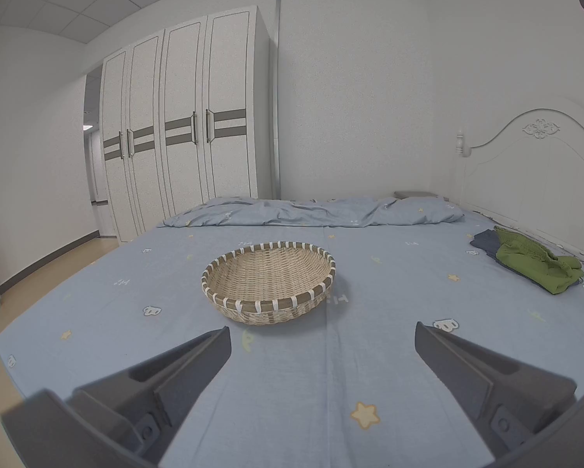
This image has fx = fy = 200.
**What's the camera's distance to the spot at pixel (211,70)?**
118.0 centimetres.

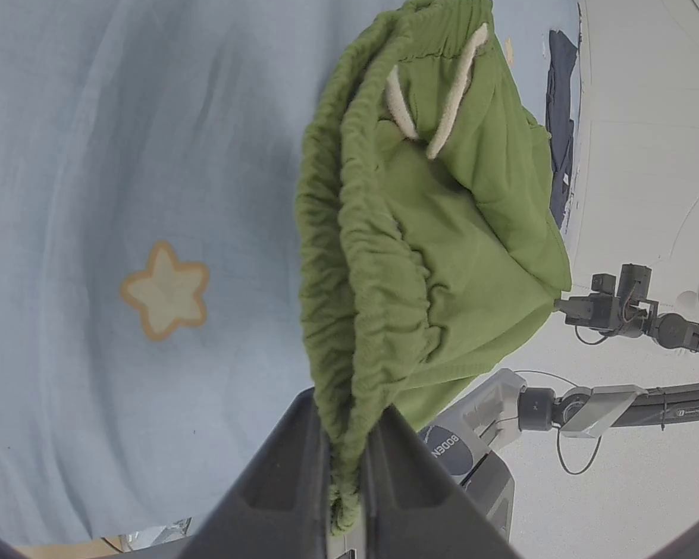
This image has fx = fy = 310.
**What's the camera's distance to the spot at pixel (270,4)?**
9.7 centimetres.

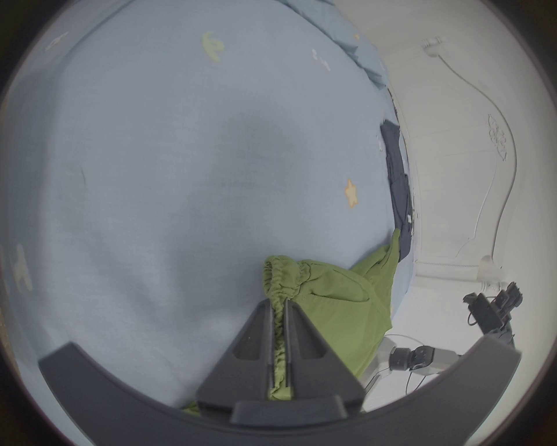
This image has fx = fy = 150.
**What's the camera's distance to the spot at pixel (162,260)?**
6.9 centimetres.

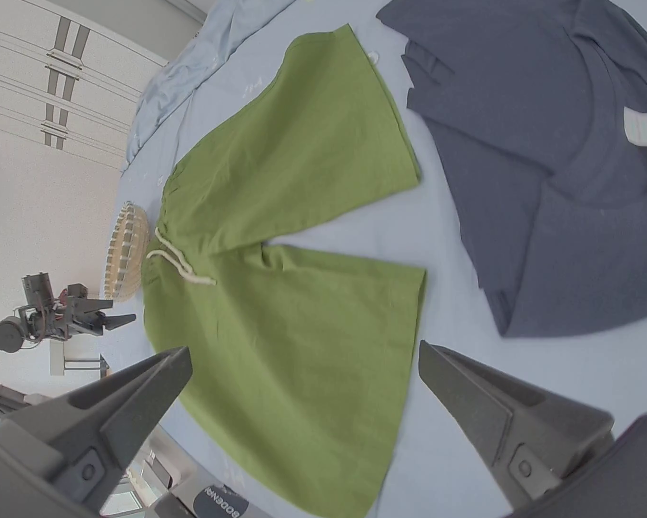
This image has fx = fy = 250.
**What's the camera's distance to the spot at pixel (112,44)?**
67.2 centimetres.

